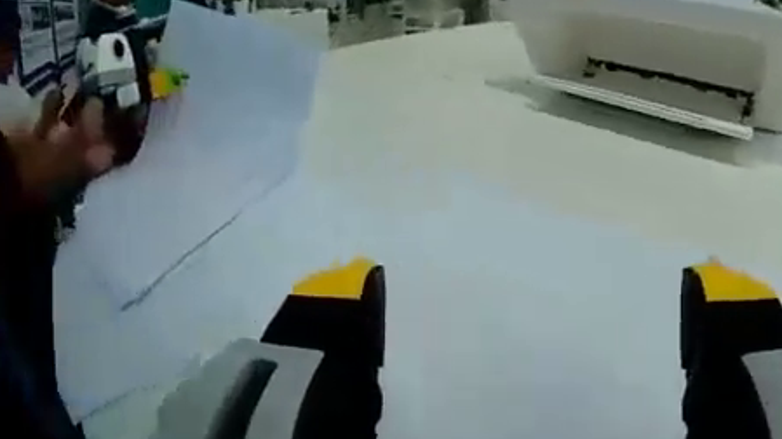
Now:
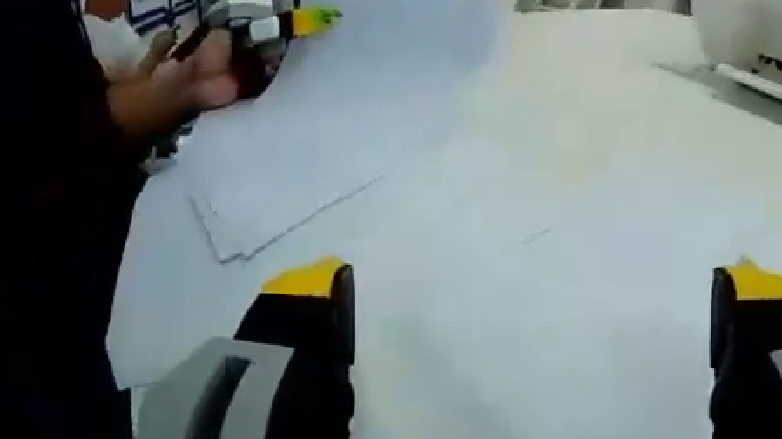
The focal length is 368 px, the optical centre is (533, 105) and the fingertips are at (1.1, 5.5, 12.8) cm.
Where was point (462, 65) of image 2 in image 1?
[294, 107]
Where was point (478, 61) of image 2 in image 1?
[306, 104]
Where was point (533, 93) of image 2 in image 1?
[353, 128]
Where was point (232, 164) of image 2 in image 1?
[117, 222]
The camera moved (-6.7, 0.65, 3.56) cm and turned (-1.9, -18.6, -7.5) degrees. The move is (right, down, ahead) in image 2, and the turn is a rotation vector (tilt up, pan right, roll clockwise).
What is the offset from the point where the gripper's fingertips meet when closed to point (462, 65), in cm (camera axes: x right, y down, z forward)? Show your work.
Match in image 1: (294, 107)
Lens distortion: too large to triangulate
Depth by eye ~ 32.9 cm
Right of the camera = (x - centre x) * depth / focal length = (462 - 533) * 32.9 / 368 = -6.3 cm
Down from the camera = (y - centre y) * depth / focal length = (65 - 105) * 32.9 / 368 = -3.6 cm
Offset = (right, down, depth) - fingertips = (-6.3, -3.6, 32.9) - (1.1, 5.5, 12.8) = (-7.4, -9.1, 20.1) cm
Would closing now pinch that exact spot? no
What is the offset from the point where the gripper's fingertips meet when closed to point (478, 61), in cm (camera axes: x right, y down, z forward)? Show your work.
Match in image 1: (306, 104)
Lens distortion: too large to triangulate
Depth by eye ~ 32.8 cm
Right of the camera = (x - centre x) * depth / focal length = (478 - 533) * 32.8 / 368 = -4.9 cm
Down from the camera = (y - centre y) * depth / focal length = (61 - 105) * 32.8 / 368 = -3.9 cm
Offset = (right, down, depth) - fingertips = (-4.9, -3.9, 32.8) - (1.1, 5.5, 12.8) = (-6.0, -9.4, 20.0) cm
Would closing now pinch that exact spot? no
